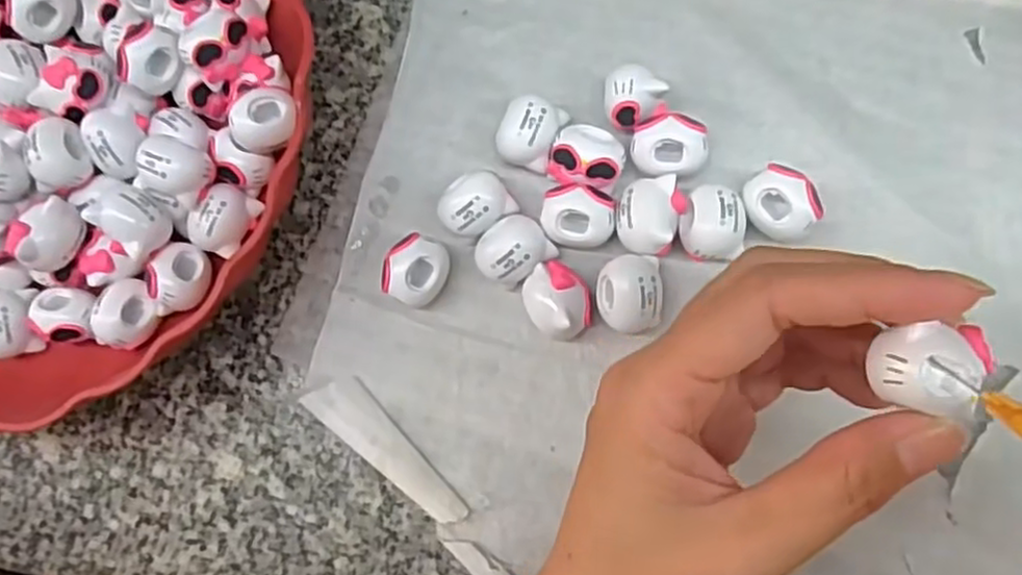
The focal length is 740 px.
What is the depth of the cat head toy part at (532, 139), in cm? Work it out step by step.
Edges: (544, 98), (513, 165)
Physical span ≈ 2.7 cm
Span in the image = √((544 - 513)² + (165 - 98)²) = 74 px
Distance from the camera = focal length · physical span / span in the image = 740 · 2.7 / 74 = 27.0 cm
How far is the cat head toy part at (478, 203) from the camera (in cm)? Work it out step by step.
Edges: (441, 221), (504, 185)
Physical span ≈ 2.6 cm
Span in the image = √((504 - 441)² + (221 - 185)²) = 73 px
Distance from the camera = focal length · physical span / span in the image = 740 · 2.6 / 73 = 26.4 cm
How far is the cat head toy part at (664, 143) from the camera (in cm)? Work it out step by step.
Edges: (629, 147), (708, 147)
Physical span ≈ 2.7 cm
Span in the image = 708 - 629 = 79 px
Distance from the camera = focal length · physical span / span in the image = 740 · 2.7 / 79 = 25.3 cm
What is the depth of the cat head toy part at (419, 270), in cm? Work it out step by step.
Edges: (432, 240), (401, 302)
Physical span ≈ 2.5 cm
Span in the image = √((432 - 401)² + (302 - 240)²) = 69 px
Distance from the camera = focal length · physical span / span in the image = 740 · 2.5 / 69 = 26.8 cm
